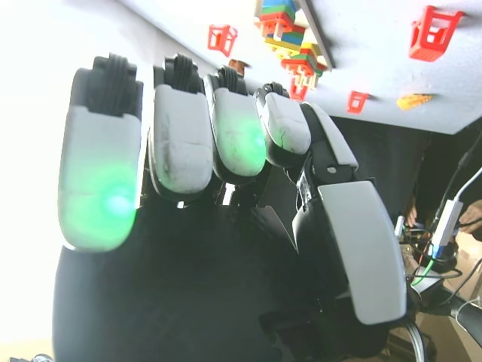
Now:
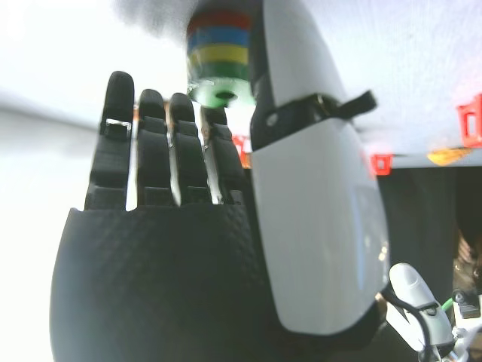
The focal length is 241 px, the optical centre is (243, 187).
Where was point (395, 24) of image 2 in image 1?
out of view
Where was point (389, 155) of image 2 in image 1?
[364, 95]
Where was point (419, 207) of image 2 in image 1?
[384, 170]
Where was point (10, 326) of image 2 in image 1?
[4, 142]
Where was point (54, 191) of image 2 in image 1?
[57, 35]
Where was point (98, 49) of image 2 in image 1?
out of view
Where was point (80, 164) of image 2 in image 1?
[84, 20]
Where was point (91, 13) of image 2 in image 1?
out of view
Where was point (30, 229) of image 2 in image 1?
[31, 62]
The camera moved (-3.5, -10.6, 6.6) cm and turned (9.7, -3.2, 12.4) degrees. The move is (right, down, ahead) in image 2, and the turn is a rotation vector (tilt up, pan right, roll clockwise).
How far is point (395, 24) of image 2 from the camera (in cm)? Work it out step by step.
Same point in image 1: out of view, so can't triangulate
Estimated depth ~ 12.1 cm
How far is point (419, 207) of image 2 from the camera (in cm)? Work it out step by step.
Same point in image 1: (384, 170)
Lens distortion: too large to triangulate
Estimated depth ~ 83.1 cm
